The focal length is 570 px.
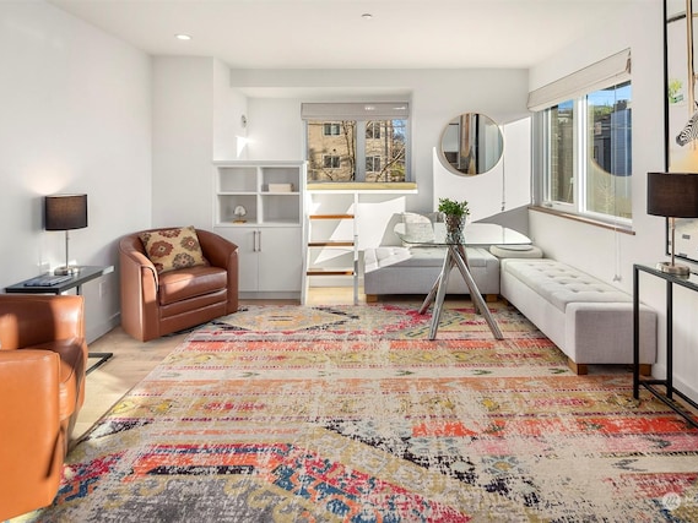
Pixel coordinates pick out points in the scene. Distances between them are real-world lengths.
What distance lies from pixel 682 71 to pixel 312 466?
115 inches

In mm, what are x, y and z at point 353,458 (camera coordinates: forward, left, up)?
(2592, -23, -901)

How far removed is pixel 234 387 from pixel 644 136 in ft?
10.1

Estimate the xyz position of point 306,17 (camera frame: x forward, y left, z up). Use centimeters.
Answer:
(429, 32, 184)

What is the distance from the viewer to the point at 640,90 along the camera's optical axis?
373cm

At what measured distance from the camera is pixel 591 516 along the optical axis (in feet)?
6.91

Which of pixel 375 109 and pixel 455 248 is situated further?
pixel 375 109

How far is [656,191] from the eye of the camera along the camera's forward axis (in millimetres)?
2950

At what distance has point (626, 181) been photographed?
13.9ft

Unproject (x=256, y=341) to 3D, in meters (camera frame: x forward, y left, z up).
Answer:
(4.52, 0.73, -0.63)

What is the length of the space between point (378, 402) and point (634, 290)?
160cm

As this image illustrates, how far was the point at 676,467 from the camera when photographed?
246 centimetres

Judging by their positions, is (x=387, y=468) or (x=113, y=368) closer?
(x=387, y=468)

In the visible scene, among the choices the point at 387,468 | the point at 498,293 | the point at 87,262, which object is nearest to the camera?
the point at 387,468

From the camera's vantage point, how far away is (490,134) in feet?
21.2

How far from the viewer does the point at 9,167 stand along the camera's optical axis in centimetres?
352

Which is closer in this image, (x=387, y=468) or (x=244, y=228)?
(x=387, y=468)

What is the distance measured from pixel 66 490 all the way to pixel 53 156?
2535mm

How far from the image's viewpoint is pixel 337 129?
277 inches

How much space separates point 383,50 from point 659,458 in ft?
13.8

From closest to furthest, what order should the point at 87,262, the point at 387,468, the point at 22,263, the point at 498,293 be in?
the point at 387,468 < the point at 22,263 < the point at 87,262 < the point at 498,293

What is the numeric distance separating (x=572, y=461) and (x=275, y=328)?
2.90 m

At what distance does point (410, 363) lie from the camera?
3.94 metres
